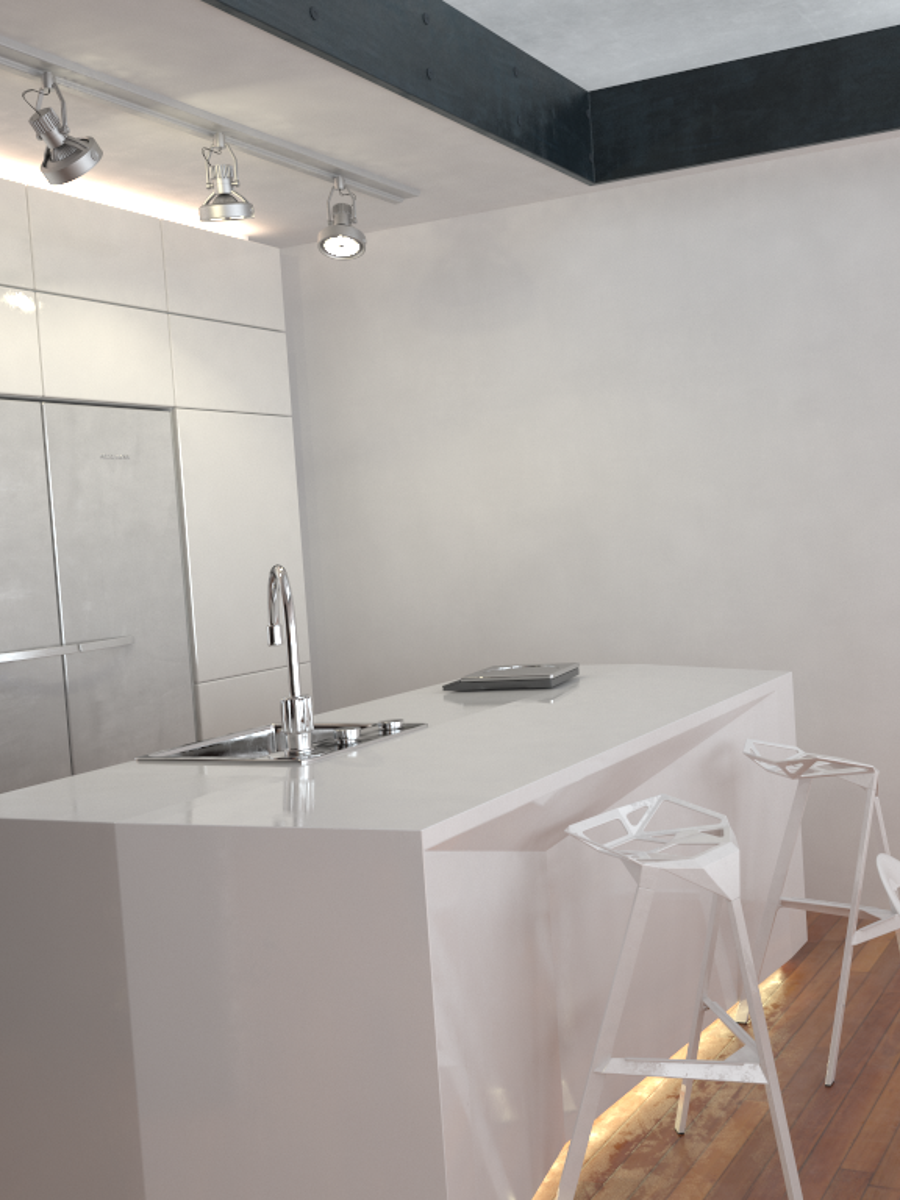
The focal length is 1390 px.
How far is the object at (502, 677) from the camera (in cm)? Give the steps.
Edges: (445, 684), (572, 679)
Actual span ≈ 36.7 cm
Span in the image = √((572 - 445)² + (684 - 679)²) = 127 px
Distance from the camera = focal length · actual span / span in the image = 1390 · 36.7 / 127 = 401.7 cm
